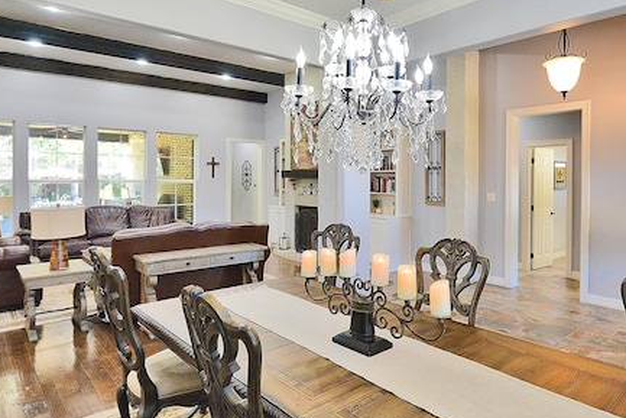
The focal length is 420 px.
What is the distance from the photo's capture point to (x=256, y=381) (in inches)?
46.5

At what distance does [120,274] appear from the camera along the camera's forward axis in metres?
1.92

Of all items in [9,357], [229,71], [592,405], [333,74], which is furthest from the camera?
[229,71]

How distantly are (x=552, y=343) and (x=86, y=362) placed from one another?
3.74 metres

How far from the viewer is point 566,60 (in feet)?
11.9

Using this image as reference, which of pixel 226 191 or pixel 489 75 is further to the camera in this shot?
pixel 226 191

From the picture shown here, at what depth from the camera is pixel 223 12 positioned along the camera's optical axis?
11.5 ft

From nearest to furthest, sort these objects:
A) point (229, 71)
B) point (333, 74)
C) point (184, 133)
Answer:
point (333, 74)
point (229, 71)
point (184, 133)

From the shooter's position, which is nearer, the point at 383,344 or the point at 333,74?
the point at 383,344

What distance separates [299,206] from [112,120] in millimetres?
3708

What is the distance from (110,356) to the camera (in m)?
3.69

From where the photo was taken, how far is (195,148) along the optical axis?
9.10m

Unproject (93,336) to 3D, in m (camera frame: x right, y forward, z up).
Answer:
(-1.91, 4.16, -1.11)

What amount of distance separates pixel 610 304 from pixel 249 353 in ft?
15.2

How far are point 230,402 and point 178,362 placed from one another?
1.14 meters

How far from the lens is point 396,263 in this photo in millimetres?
6263

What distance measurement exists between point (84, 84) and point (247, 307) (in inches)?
278

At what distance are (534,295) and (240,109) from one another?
279 inches

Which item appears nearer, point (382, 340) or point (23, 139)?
point (382, 340)

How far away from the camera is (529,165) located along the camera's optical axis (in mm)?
6059

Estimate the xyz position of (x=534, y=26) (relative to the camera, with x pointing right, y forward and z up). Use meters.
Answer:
(1.63, 2.83, 1.35)

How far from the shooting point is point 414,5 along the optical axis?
141 inches

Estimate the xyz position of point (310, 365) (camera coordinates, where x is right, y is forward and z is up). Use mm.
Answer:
(0, 1576, -556)
